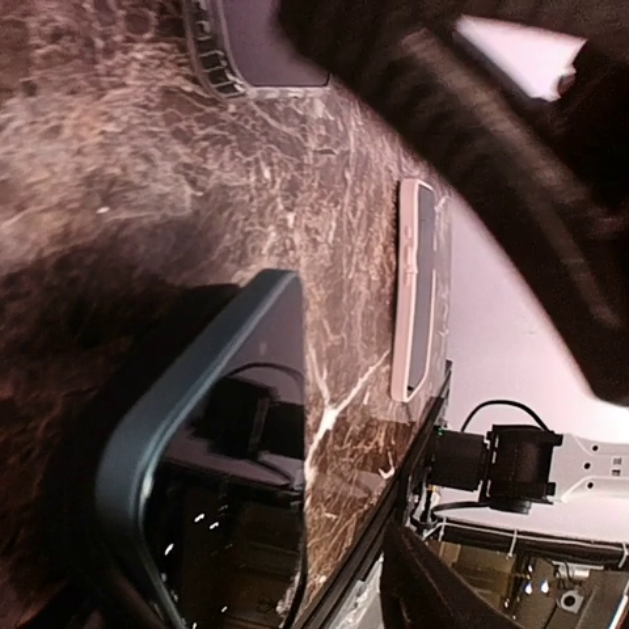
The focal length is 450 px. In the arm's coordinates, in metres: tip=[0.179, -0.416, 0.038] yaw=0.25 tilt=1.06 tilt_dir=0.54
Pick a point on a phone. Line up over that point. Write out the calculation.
Phone: pixel (416, 202)
Where the gripper would land: (168, 518)
Error right in the picture ~ 0.213 m
Error up in the picture ~ 0.093 m
Picture right, in the arm's axes = (cos(yaw), sin(yaw)) = (cos(0.25), sin(0.25)) = (0.969, 0.247)
Picture up, in the arm's axes = (-sin(yaw), cos(yaw)) = (-0.247, 0.969)
Move = error right * picture right + error up * picture up = 0.213 * (0.969, 0.247) + 0.093 * (-0.247, 0.969) = (0.183, 0.143) m
Target = tip + move = (0.179, -0.416) + (0.183, 0.143) = (0.362, -0.273) m
Distance to move = sqrt(0.183**2 + 0.143**2) = 0.232 m
Lined up already (within 0.02 m)? 0.232 >= 0.02, so no
